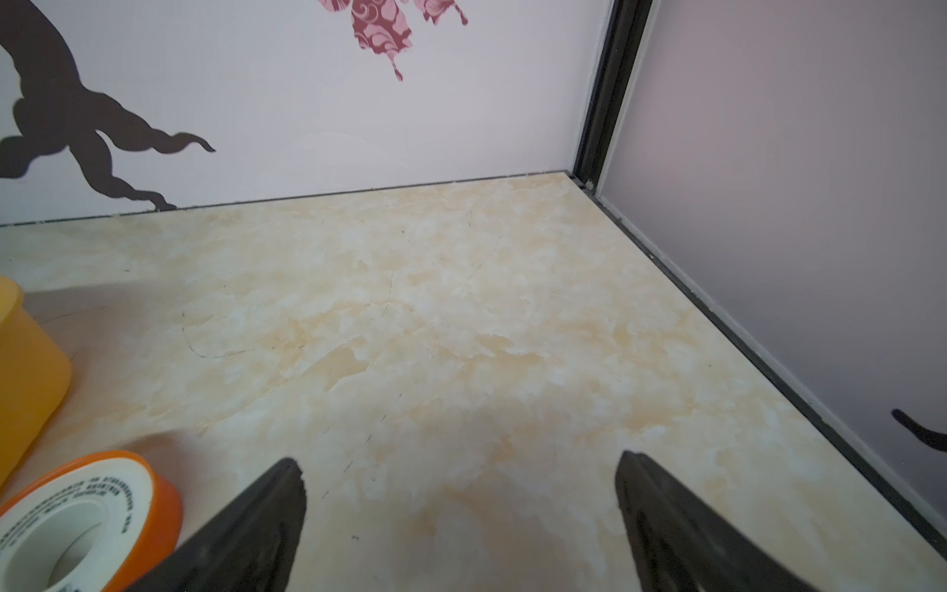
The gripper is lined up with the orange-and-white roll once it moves 0.189m left and 0.084m down.
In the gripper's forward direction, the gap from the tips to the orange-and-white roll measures 0.032m.
